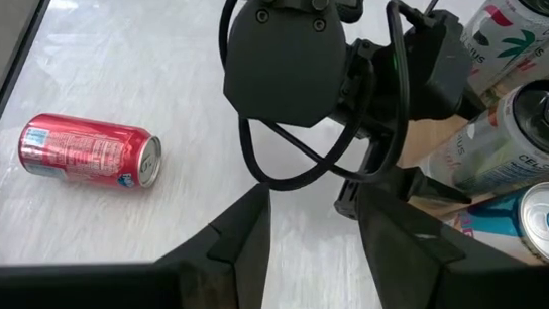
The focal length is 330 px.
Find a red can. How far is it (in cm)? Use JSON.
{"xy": [73, 148], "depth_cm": 31.1}
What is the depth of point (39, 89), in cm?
40.4
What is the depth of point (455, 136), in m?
0.28
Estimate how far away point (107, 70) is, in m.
0.42
